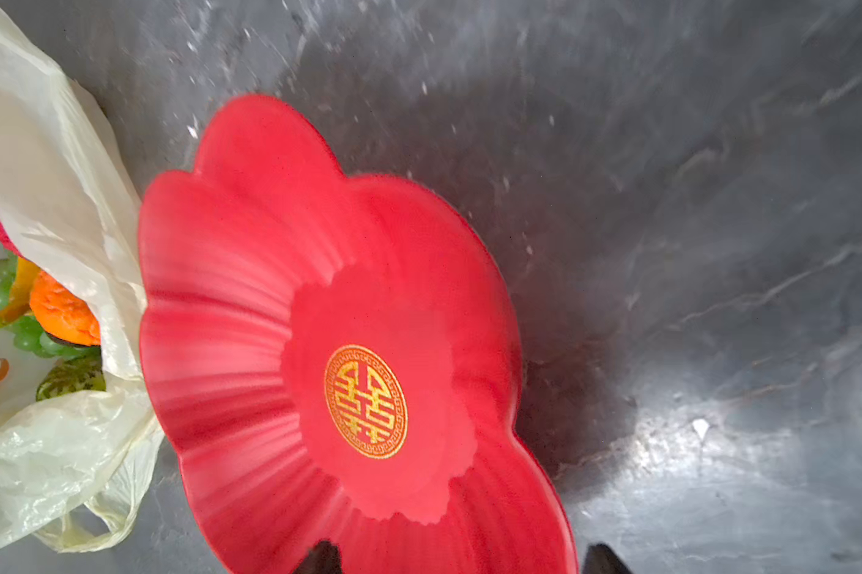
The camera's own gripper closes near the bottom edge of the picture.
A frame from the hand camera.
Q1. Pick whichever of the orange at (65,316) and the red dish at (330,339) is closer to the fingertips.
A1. red dish

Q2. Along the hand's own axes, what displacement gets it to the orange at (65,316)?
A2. 25.7 cm left, 2.9 cm down, 18.5 cm forward

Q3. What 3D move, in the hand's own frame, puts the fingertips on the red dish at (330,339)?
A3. 7.0 cm left, 2.0 cm down, 13.8 cm forward

